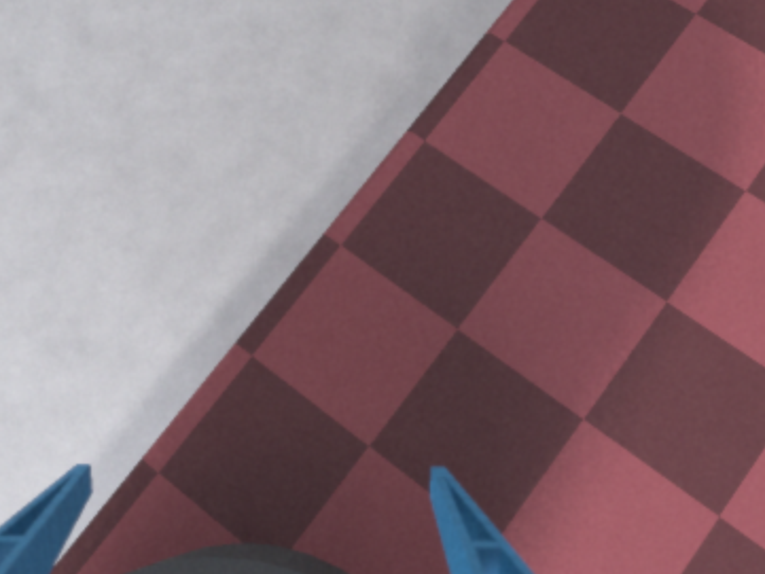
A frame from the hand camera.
Calculate the tool-frame translation, excluding approach, that aligns the gripper with the surface at 100,532. Report lengths in cm. Tell me briefly. Approximately 5.0cm to the left and 4.7cm down.
Relative to the TCP, is the surface at 215,488 off to the right? (Y/N) N
How much do I need to move up or down, in my own frame, to center the gripper on the surface at 537,70 (cm)? Answer in a sentence. I'd say 8.0cm up.
In the camera on the hand, the surface at 215,488 is how much up or down from the gripper center line (cm)? Tell me briefly. Around 3.6cm down, I think.
